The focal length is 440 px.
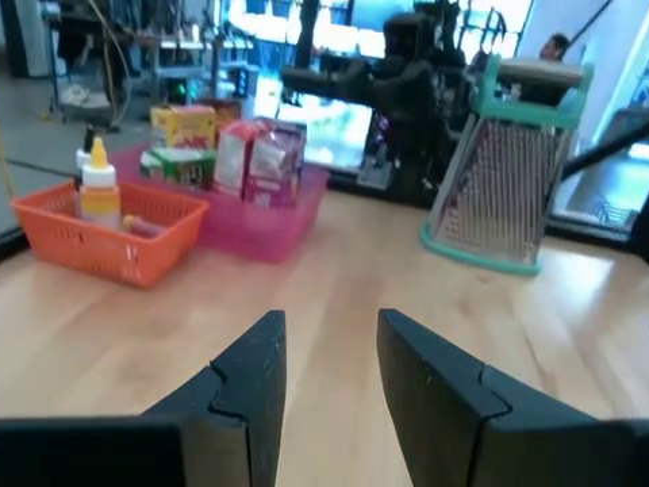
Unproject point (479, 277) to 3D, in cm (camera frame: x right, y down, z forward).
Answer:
(17.6, 4.0, 51.6)

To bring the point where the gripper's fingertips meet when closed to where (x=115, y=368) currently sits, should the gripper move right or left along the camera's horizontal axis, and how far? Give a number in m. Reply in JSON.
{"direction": "left", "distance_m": 0.146}

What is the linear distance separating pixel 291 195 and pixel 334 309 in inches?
6.12

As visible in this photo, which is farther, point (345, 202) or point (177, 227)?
point (345, 202)

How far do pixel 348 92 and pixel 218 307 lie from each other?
0.310 metres

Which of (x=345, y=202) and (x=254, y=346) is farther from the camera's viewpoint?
(x=345, y=202)

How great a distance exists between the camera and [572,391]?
360 mm

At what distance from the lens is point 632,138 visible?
714 millimetres

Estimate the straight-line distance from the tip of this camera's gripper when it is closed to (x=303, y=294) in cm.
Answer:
31.4

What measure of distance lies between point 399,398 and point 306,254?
1.336 ft

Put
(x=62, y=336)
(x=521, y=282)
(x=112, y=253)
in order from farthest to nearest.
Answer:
(x=521, y=282) > (x=112, y=253) > (x=62, y=336)

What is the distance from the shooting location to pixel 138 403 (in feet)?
0.885

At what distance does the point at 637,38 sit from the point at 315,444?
3886 millimetres

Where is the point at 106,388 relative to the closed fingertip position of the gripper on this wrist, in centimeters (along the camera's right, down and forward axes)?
(-14.4, 7.5, 16.5)

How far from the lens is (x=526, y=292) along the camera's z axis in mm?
505

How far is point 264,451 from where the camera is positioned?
0.073 m

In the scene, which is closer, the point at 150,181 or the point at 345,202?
the point at 150,181

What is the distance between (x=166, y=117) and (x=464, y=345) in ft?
1.357

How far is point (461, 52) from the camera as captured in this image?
23.59 inches

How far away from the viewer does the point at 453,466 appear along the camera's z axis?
0.069 m

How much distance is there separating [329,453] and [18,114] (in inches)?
186.78

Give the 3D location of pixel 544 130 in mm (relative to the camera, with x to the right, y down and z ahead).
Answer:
(264, -136, 551)

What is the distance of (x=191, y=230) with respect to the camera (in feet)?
1.434

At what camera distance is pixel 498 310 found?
0.458 metres

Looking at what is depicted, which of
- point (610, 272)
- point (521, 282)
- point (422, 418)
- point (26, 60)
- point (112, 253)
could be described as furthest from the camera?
point (26, 60)

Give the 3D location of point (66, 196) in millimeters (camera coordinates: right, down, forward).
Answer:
(-269, -49, 436)

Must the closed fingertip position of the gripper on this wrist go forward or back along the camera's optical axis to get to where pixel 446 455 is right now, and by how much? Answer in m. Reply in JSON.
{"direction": "back", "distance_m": 0.039}
